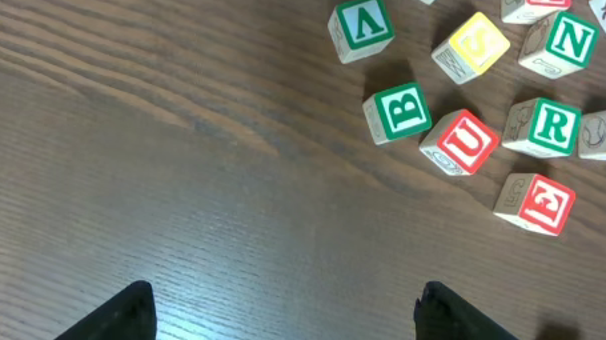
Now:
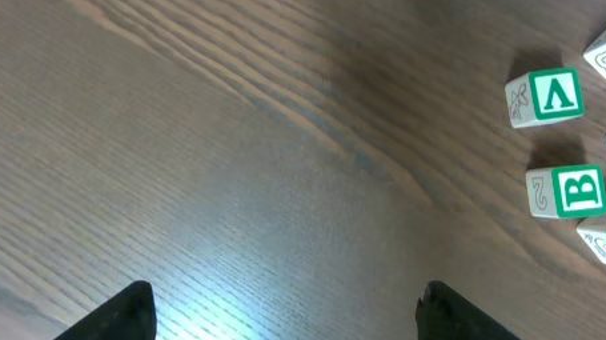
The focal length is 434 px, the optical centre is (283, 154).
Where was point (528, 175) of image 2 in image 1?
[363, 107]
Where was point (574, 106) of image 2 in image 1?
[384, 30]
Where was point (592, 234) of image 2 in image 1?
[429, 149]
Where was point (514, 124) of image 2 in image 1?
[342, 60]
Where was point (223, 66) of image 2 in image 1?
[41, 60]
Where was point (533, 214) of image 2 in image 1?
[376, 143]
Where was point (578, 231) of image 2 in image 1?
[421, 150]
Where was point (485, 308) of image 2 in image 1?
[349, 243]
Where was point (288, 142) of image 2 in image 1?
[124, 123]
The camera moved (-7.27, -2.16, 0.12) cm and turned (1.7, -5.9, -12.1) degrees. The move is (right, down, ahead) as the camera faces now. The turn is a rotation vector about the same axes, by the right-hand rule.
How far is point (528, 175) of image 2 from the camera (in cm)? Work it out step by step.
Same point in image 1: (363, 107)
Lens distortion: small
Without the rotation = (363, 107) rotated by (-1.7, 5.9, 12.1) degrees = (417, 142)
Disparity in x = 417 - 528 = -111 px
Pixels from centre = 417 - 283 = 134 px
Depth = (focal length × move right - pixels from centre × move ahead) / disparity = (434 × (-7.27) - 134 × 0.12) / (-111) = (-3155.18 - 16.08) / (-111) = -3171.26 / (-111) = 28.6 cm
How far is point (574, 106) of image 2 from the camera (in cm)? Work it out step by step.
Same point in image 1: (384, 30)
Lens distortion: small
Without the rotation = (384, 30) rotated by (-1.7, 5.9, 12.1) degrees = (455, 69)
Disparity in x = 455 - 574 = -119 px
Pixels from centre = 455 - 283 = 172 px
Depth = (focal length × move right - pixels from centre × move ahead) / disparity = (434 × (-7.27) - 172 × 0.12) / (-119) = (-3155.18 - 20.64) / (-119) = -3175.82 / (-119) = 26.7 cm
